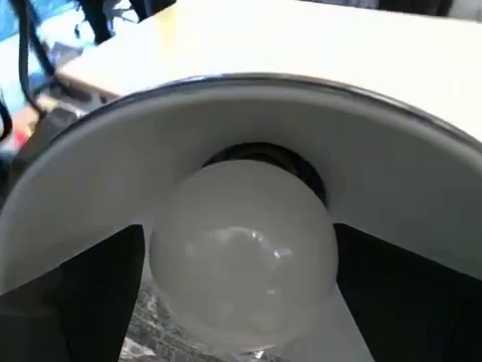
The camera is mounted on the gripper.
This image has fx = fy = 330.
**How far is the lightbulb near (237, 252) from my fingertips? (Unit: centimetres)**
3.0 centimeters

